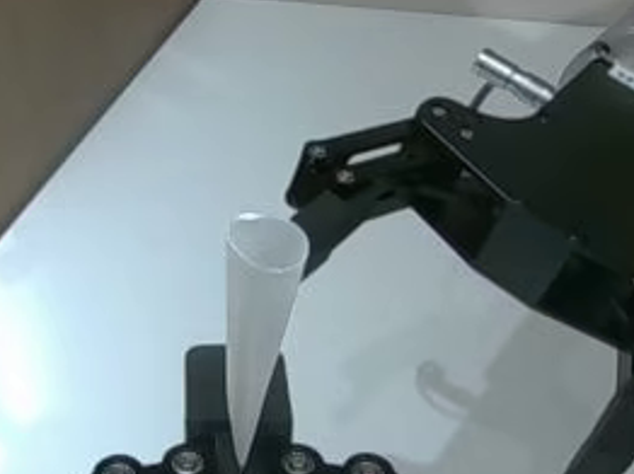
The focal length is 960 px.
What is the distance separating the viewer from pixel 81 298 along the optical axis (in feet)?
1.868

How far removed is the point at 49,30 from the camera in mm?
624

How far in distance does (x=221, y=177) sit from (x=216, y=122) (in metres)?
0.071

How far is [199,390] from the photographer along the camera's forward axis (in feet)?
0.536

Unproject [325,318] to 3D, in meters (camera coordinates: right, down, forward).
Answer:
(0.003, 0.046, 0.556)

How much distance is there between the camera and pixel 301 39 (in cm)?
81.3

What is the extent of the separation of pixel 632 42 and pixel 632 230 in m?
0.085

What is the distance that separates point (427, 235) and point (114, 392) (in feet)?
0.722

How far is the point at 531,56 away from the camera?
2.526 feet

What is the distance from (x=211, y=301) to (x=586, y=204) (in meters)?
0.359

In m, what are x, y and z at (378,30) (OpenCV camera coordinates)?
(0.052, -0.178, 0.819)

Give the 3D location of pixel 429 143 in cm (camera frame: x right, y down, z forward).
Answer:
(2.8, -2.4, 24.6)

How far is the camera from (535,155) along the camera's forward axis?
0.802ft

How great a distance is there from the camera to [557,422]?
0.503 metres

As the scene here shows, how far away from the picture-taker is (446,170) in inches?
9.59

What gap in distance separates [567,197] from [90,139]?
0.524 meters

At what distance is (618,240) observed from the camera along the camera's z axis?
227 millimetres
